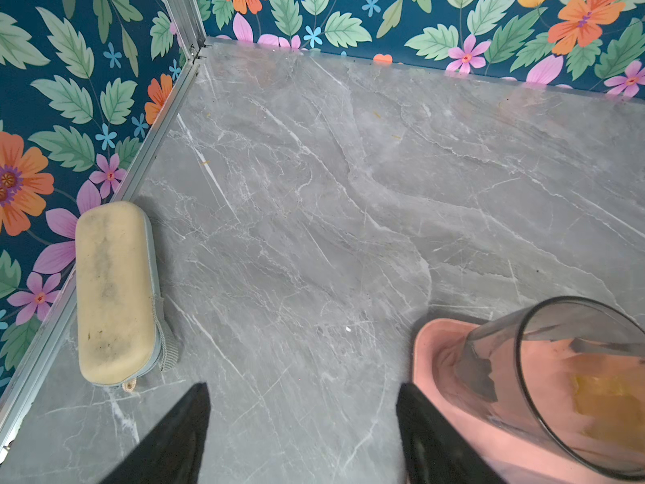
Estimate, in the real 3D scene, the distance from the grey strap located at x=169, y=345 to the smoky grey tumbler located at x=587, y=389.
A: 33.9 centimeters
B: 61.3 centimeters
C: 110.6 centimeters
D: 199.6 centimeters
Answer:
A
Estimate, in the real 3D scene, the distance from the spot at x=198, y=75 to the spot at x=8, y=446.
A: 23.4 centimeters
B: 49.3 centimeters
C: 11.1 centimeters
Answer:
B
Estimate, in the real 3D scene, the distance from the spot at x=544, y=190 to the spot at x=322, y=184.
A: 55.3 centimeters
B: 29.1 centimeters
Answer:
B
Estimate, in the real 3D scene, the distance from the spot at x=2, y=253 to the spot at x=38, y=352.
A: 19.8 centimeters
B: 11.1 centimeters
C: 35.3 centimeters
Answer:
B
